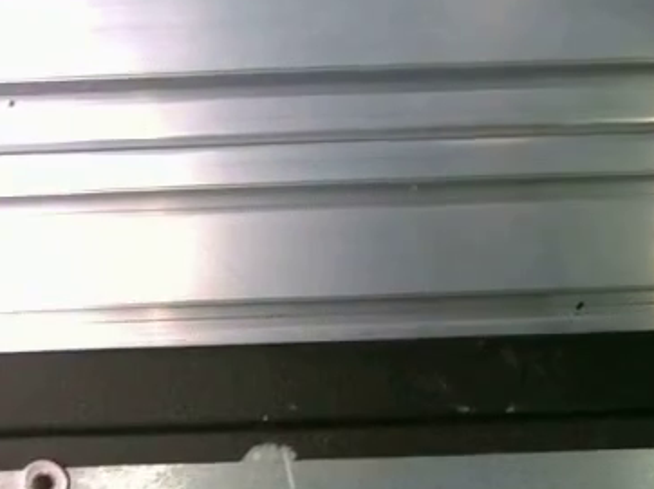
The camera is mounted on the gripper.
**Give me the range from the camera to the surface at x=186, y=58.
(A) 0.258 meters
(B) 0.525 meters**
A

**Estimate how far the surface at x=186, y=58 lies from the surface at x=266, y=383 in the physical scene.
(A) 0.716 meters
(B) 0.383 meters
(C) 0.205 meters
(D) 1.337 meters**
C

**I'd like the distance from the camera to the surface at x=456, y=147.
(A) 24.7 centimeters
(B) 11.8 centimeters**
A

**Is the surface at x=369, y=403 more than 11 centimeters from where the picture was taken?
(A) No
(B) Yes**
A

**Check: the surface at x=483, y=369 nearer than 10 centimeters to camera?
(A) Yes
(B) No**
A

